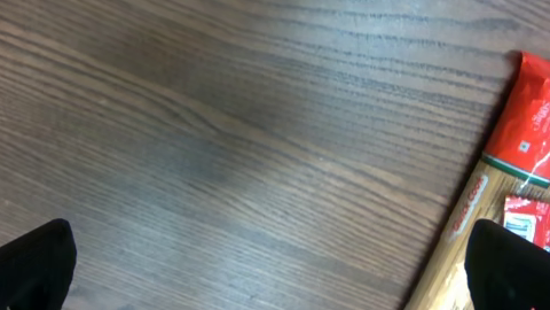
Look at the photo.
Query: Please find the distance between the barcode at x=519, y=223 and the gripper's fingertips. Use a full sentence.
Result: The barcode at x=519, y=223 is located 19.3 cm from the end effector's fingertips.
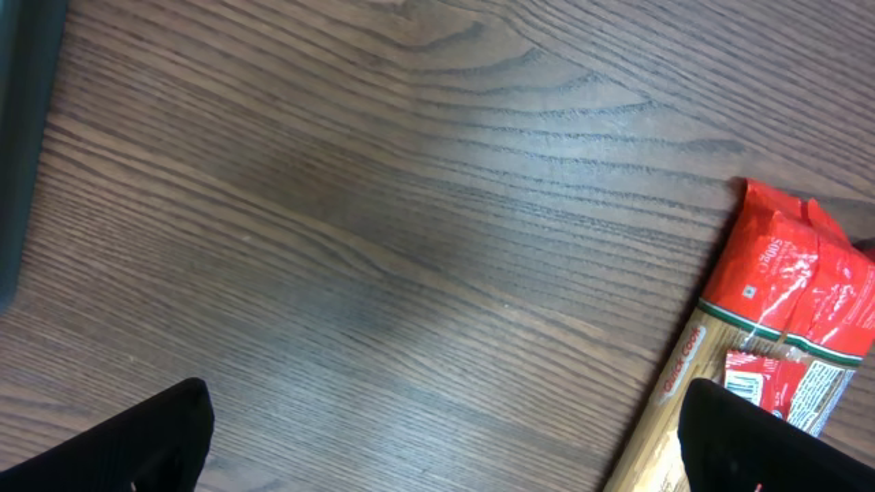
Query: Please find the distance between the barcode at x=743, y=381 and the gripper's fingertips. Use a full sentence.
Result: The barcode at x=743, y=381 is located 19.3 cm from the end effector's fingertips.
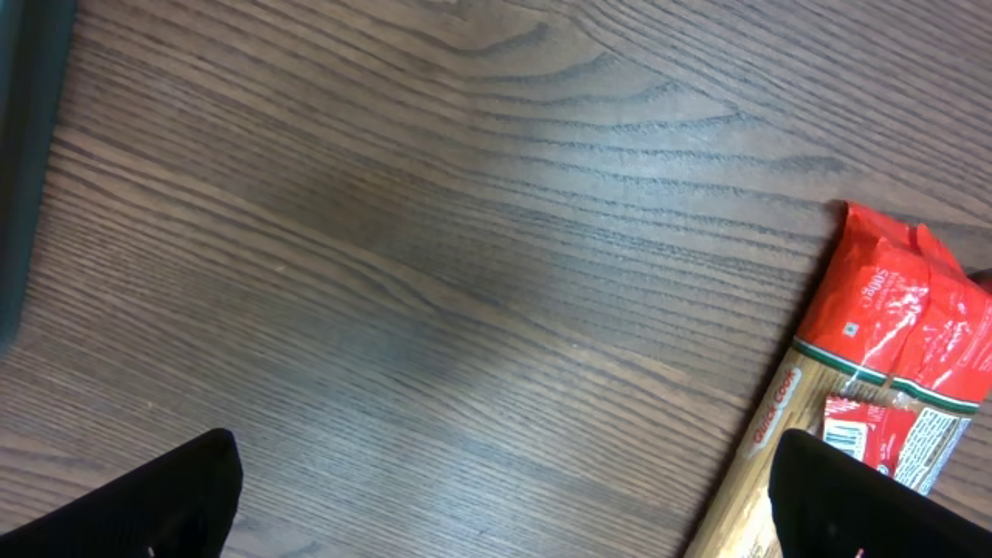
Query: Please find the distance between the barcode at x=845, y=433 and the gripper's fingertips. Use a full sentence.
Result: The barcode at x=845, y=433 is located 19.3 cm from the end effector's fingertips.
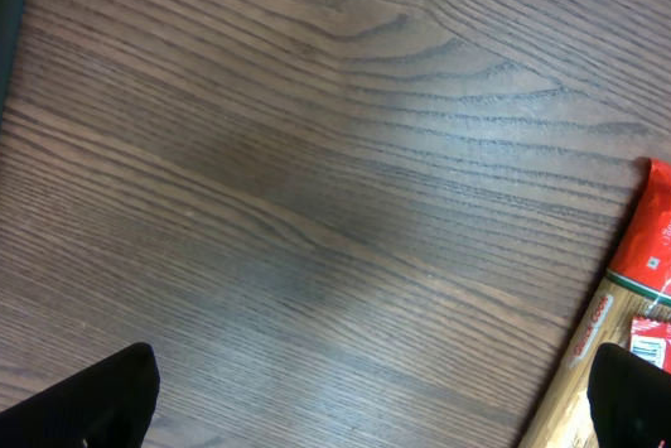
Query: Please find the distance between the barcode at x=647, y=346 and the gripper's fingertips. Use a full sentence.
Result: The barcode at x=647, y=346 is located 19.3 cm from the end effector's fingertips.
